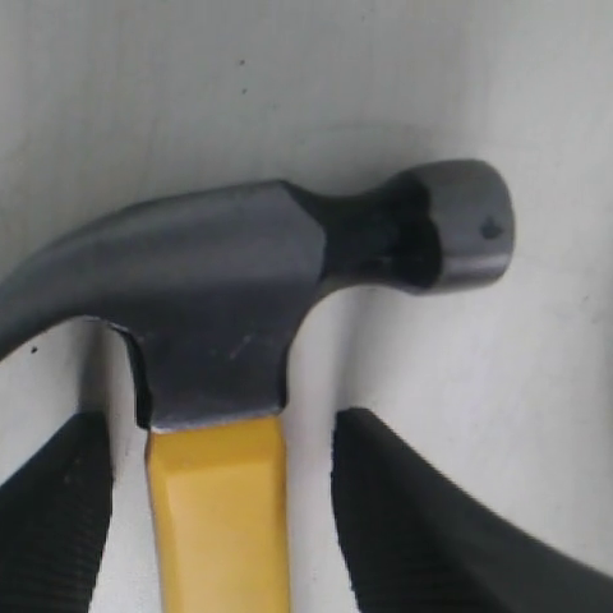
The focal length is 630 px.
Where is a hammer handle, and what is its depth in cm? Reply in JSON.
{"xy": [215, 478], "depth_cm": 10.6}
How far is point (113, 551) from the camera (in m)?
0.13
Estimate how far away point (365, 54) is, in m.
0.12
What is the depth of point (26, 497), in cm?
8.5
